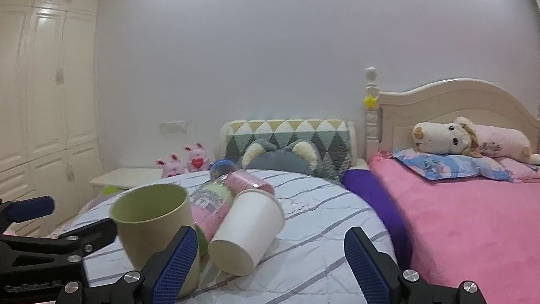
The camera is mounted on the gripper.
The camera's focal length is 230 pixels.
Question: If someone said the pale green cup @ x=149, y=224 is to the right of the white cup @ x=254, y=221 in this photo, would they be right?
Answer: no

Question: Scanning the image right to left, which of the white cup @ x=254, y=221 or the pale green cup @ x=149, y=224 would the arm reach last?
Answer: the pale green cup

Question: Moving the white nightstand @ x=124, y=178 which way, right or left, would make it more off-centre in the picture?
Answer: left

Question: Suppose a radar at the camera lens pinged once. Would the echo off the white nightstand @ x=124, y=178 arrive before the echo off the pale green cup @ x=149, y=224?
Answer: no

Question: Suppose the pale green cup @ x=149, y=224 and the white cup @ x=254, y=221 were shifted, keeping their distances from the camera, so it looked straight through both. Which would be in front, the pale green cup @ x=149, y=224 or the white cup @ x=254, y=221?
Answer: the pale green cup

